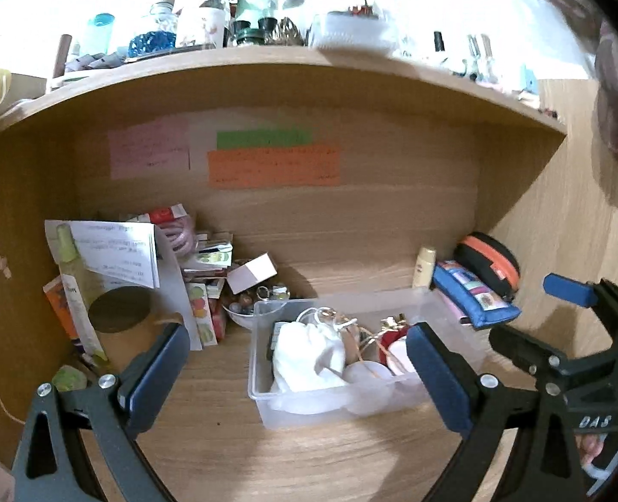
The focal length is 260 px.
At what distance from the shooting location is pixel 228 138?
0.36 metres

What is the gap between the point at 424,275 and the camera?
0.47m

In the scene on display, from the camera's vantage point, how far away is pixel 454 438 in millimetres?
207

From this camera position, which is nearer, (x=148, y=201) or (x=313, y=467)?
(x=313, y=467)

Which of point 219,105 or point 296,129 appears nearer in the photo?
point 219,105

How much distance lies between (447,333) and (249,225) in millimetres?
343

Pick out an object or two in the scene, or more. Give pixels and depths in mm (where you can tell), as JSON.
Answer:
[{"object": "cluttered shelf", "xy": [256, 55], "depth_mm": 150}, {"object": "clear plastic bin", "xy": [449, 312]}, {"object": "white cloth pouch", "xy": [307, 355], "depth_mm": 246}]

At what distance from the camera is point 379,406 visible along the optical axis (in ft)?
0.81

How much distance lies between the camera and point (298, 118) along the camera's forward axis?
0.37m

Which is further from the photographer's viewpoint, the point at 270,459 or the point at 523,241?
the point at 523,241

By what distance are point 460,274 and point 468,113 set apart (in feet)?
0.92

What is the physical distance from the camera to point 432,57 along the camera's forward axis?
1.041 ft

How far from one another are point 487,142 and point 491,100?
0.964 ft

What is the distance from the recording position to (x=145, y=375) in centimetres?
6.6

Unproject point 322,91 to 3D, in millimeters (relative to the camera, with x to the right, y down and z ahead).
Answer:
(17, -186, 268)

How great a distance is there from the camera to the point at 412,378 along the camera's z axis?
0.23m

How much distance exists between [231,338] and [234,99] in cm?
34.7

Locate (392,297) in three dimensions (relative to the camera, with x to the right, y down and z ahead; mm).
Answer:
(125, 69, 378)
